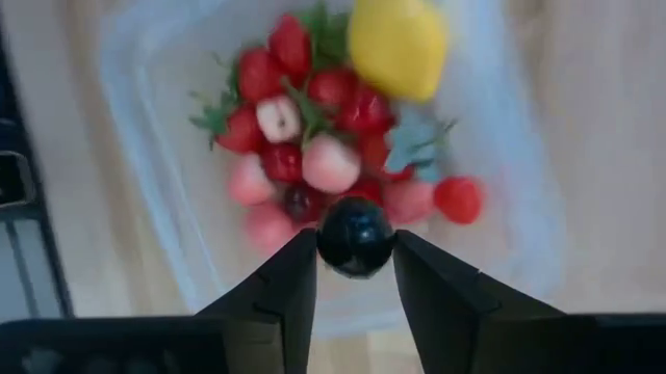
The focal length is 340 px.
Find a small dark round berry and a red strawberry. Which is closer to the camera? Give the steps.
Small dark round berry: at (355, 234), depth ≈ 9.8 cm
Red strawberry: at (281, 155), depth ≈ 19.2 cm
Depths: 9.8 < 19.2
Closer: small dark round berry
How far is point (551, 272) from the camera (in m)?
0.183
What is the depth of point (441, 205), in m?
0.174
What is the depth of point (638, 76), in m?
0.158
